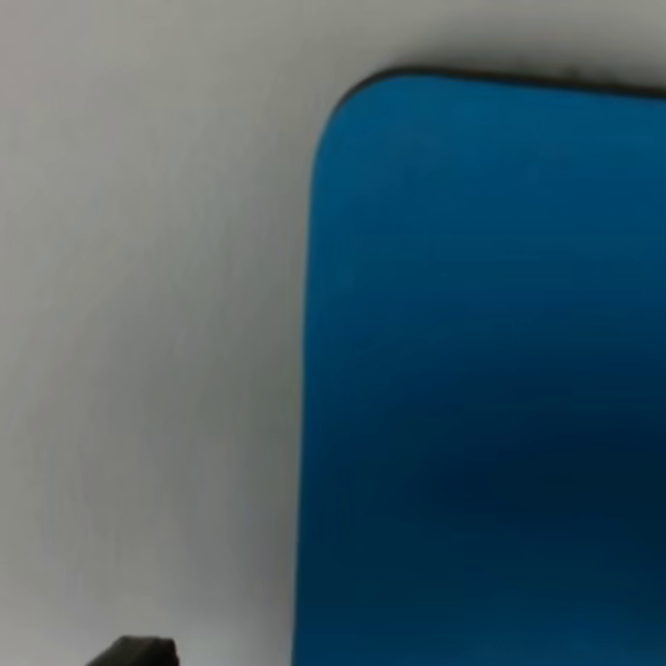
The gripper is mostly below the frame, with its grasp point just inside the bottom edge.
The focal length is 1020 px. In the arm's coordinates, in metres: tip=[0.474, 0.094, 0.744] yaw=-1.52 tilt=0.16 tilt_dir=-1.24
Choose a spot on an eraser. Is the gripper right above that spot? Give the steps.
Eraser: at (541, 441)
Where the gripper would land: (490, 629)
Offset right in the image ≈ 0.006 m
Offset up in the image ≈ 0.025 m
Image right, in the arm's axes = (cos(yaw), sin(yaw)) = (cos(-1.52), sin(-1.52)) = (0.051, -0.999)
Image up, in the arm's axes = (-sin(yaw), cos(yaw)) = (0.999, 0.051)
Move = offset right * image right + offset up * image up = 0.006 * (0.051, -0.999) + 0.025 * (0.999, 0.051) = (0.025, -0.005) m
Goal = tip + move = (0.474, 0.094) + (0.025, -0.005) = (0.499, 0.089) m
Distance to move = sqrt(0.025^2 + (-0.005)^2) = 0.025 m
Lined up (within 0.02 m)? 0.025 >= 0.02, so no
